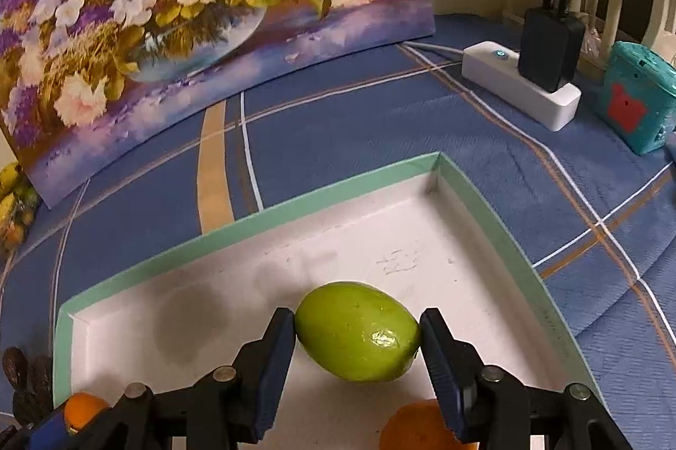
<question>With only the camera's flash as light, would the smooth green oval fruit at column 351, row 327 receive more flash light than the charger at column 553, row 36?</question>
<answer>yes</answer>
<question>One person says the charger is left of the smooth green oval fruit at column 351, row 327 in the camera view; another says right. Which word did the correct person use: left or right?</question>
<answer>right</answer>
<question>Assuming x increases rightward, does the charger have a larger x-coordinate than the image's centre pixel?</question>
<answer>yes</answer>
